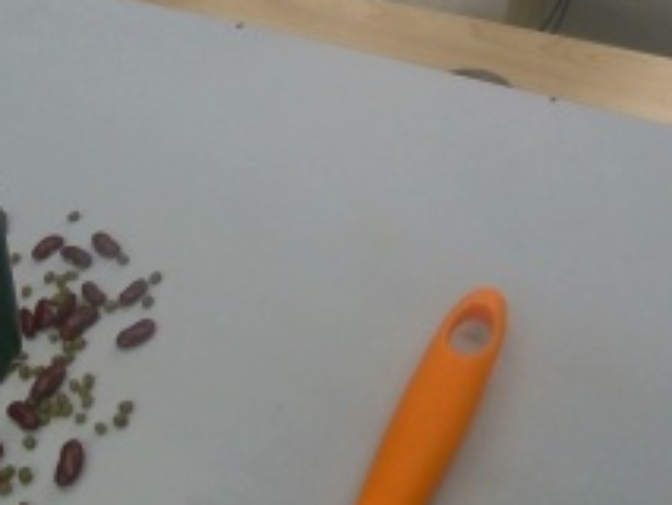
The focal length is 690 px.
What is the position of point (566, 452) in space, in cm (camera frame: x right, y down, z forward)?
(7.8, 6.8, 24.2)

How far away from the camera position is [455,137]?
0.359 metres

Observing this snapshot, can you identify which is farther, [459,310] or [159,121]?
[159,121]

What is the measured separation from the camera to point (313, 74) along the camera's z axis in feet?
1.315

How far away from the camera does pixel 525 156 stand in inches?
13.69

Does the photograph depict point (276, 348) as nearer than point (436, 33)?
Yes

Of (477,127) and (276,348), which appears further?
(477,127)

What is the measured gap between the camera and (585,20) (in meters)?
1.569

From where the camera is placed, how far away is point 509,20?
1.597 meters

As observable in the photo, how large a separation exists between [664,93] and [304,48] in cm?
21.5

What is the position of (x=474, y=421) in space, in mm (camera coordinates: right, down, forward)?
(49, 60, 250)

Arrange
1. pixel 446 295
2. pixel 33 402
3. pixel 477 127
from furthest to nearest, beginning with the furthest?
pixel 477 127
pixel 446 295
pixel 33 402

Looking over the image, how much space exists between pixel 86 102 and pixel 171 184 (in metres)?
0.096

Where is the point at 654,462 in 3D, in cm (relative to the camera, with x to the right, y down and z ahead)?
(10.7, 7.1, 23.9)

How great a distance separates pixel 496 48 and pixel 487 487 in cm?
30.5

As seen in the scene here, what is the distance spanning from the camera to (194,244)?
0.309m

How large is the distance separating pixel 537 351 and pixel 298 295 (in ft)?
0.320

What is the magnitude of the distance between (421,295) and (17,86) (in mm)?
277

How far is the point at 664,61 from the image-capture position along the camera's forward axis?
431 millimetres

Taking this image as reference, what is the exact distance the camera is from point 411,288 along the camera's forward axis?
0.955 feet

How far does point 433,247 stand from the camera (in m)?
0.307

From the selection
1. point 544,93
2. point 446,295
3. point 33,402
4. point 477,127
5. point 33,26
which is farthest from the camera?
point 33,26

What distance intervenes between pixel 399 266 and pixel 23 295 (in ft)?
0.530
